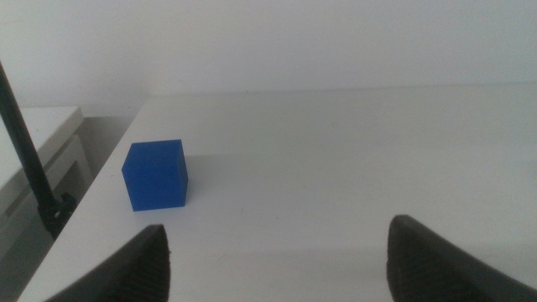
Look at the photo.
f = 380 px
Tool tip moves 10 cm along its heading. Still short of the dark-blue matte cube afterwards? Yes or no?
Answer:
Yes
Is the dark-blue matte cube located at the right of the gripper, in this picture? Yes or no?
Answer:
No
